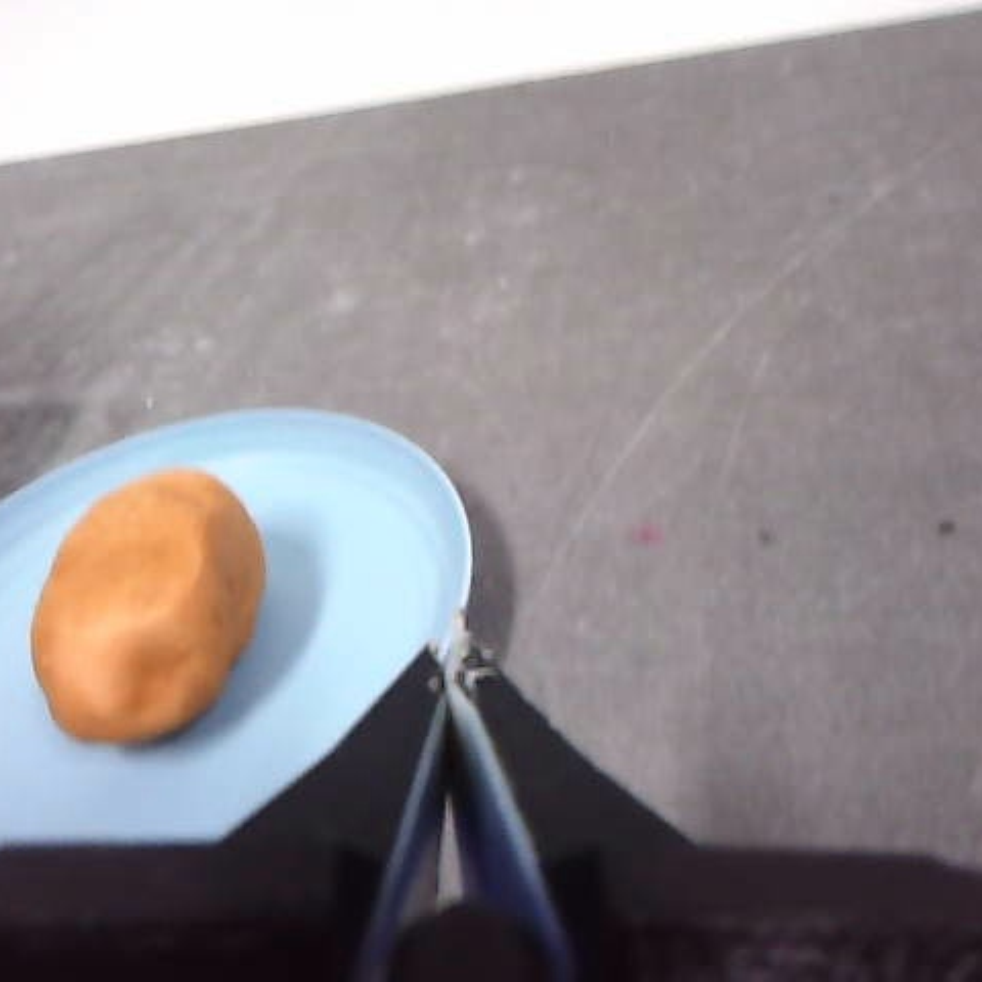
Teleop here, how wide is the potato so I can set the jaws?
5.8 centimetres

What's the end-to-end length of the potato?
8.8 centimetres

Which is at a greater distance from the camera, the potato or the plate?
The plate

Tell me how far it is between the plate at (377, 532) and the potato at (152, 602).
9.7 centimetres

